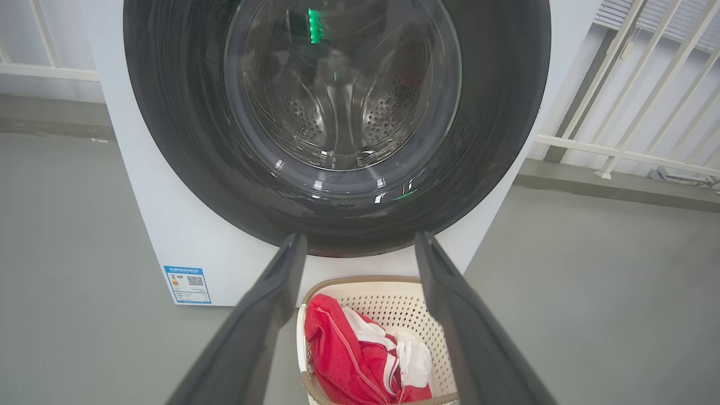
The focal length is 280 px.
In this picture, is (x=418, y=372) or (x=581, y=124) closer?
(x=418, y=372)

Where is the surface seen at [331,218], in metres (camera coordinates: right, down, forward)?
(-0.049, 0.002, 0.436)

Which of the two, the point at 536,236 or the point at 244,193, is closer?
the point at 244,193

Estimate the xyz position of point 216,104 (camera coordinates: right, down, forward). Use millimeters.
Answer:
(-190, -147, 350)

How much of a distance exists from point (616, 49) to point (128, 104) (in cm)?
189.9

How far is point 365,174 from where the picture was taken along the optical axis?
0.468 metres

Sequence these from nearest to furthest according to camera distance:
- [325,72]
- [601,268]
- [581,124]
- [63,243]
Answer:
1. [325,72]
2. [63,243]
3. [601,268]
4. [581,124]

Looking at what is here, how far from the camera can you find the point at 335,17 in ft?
1.114

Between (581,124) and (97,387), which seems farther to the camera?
(581,124)

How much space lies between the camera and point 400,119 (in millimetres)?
423

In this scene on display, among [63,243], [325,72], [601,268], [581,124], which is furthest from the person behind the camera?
[581,124]

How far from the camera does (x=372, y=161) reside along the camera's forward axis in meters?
0.459

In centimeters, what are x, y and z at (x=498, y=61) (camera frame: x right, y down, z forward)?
(16.4, -18.9, 32.3)

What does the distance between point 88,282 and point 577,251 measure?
1.546 metres

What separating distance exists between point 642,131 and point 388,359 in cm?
198.3

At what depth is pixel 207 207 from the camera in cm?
44.1

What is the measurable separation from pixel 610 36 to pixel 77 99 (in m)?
2.556

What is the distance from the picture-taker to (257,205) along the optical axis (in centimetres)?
40.8

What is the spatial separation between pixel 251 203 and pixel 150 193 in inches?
6.68

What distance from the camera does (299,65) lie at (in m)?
0.376

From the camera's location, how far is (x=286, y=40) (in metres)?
0.352

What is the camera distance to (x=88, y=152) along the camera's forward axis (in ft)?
3.379

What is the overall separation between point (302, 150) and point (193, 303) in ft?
1.377
